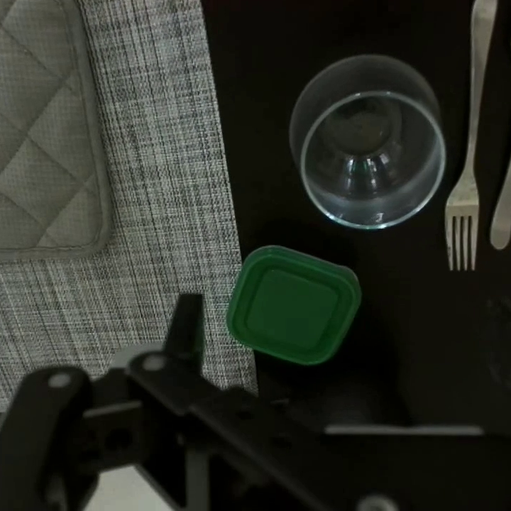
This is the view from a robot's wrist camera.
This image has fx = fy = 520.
From the image, the width of the green-lidded container is estimated at nine centimetres.
The fork appears at a camera distance of thirty-six centimetres.
